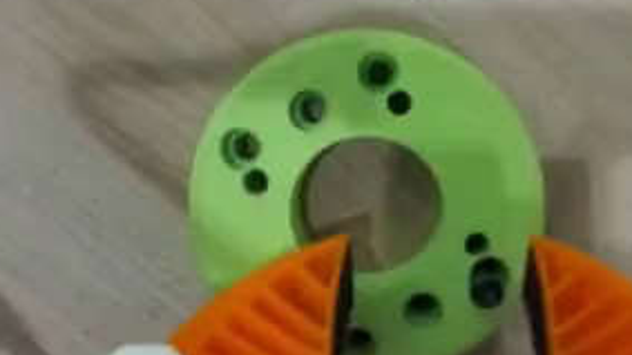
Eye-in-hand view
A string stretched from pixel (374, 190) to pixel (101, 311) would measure 8 cm.
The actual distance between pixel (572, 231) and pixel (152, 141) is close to 12 cm.
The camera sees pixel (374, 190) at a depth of 22 cm.
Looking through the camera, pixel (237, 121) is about 21 cm away.
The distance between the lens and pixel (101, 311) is 23 cm.
